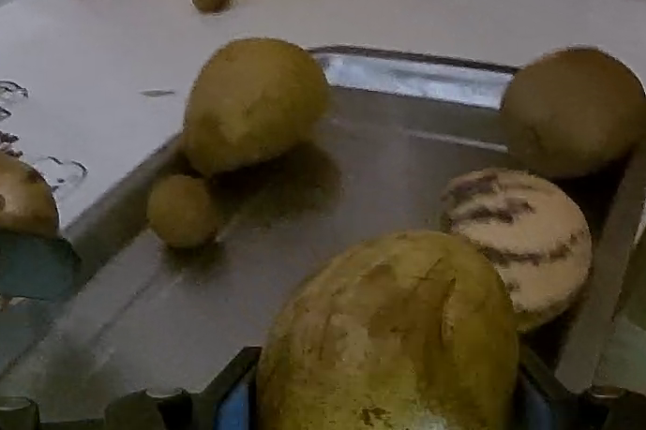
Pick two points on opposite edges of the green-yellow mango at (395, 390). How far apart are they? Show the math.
True size ≈ 4.3 cm
Opposite edges: (258, 394), (514, 388)
Size in the image = √((514 − 258)² + (394 − 388)²) = 256 px
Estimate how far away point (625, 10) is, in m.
0.453
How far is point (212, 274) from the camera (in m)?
0.259
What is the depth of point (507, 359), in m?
0.117
